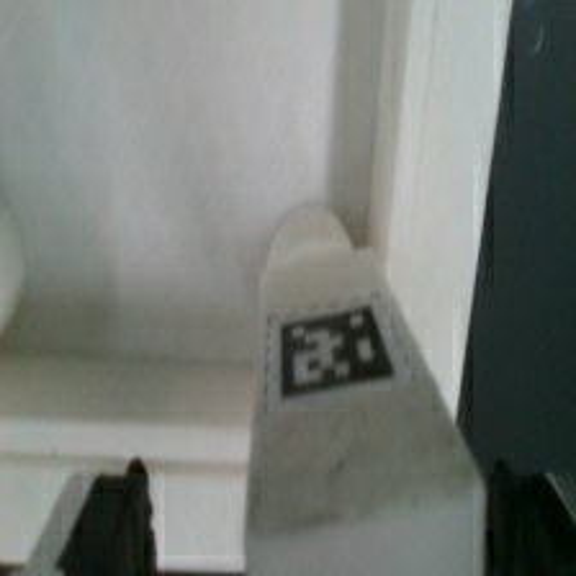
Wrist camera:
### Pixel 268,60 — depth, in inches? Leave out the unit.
5.0

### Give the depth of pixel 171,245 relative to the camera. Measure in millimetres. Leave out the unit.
136

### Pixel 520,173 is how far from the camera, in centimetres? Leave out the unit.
14.4

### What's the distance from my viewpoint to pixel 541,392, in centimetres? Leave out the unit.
16.2

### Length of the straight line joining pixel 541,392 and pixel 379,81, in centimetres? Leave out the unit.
9.8

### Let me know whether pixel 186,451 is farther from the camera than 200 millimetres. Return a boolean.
False

